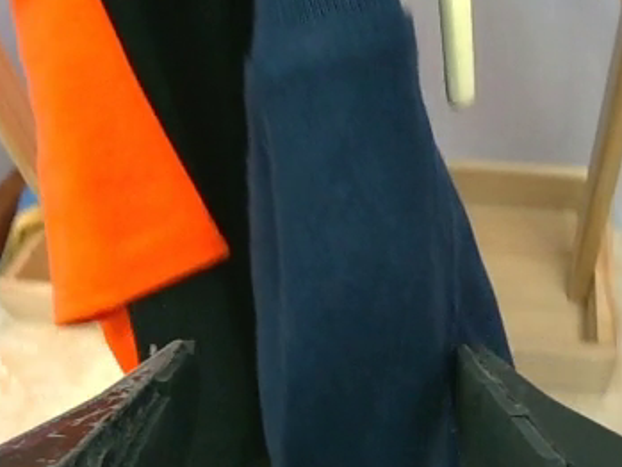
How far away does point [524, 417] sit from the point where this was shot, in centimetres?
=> 9.8 centimetres or so.
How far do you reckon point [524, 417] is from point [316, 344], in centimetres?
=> 4.5 centimetres
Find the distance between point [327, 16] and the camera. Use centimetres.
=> 12.2 centimetres.
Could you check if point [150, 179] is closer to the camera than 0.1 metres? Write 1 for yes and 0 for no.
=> 0
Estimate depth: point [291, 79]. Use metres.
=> I'd estimate 0.124 metres.
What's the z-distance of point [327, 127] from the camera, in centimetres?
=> Roughly 12.5 centimetres.
